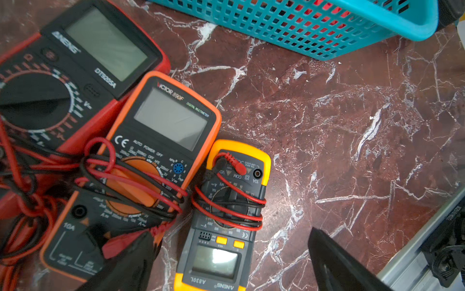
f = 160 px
Imagine arms parked at each side of the frame. Which arm, right or left, would need to stretch more to reach the red multimeter @ (63, 87)?
=> right
For a grab at the centre of this view, which way would the grab be too far relative to the orange multimeter @ (155, 150), left or right?
=> right
To slide the red multimeter @ (63, 87) toward the centre of the photo, which side of it should you push on, left or right?
=> left
If detections are sorted by top-left-origin y in ascending order, which comes first, the red multimeter @ (63, 87) or the orange multimeter @ (155, 150)?
=> the red multimeter
From the camera's viewpoint, on which side of the orange multimeter @ (155, 150) is the yellow multimeter @ (227, 214) located: right or left?
=> right
